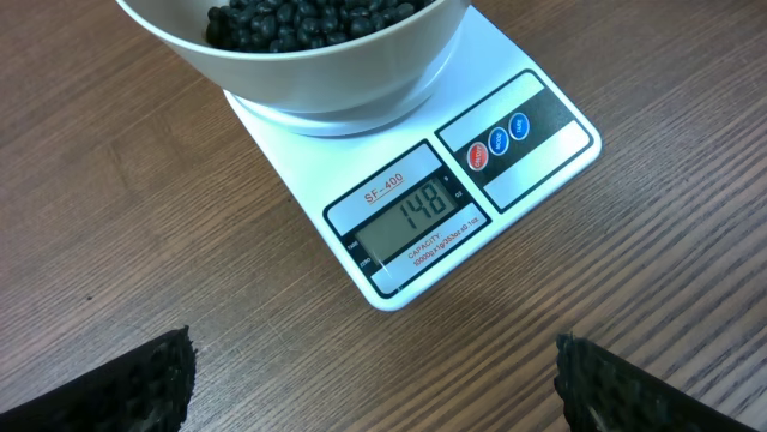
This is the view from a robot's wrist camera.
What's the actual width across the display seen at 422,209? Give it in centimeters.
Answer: Maybe 2.0 centimeters.
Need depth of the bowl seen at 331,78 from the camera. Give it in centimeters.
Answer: Approximately 14.5 centimeters.
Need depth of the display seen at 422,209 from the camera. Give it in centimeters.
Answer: That's 19.8 centimeters.
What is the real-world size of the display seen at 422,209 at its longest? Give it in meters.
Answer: My estimate is 0.051 meters.
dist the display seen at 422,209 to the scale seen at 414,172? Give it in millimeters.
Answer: About 20 millimeters apart.
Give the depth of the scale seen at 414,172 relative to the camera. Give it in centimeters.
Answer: Approximately 20.2 centimeters.
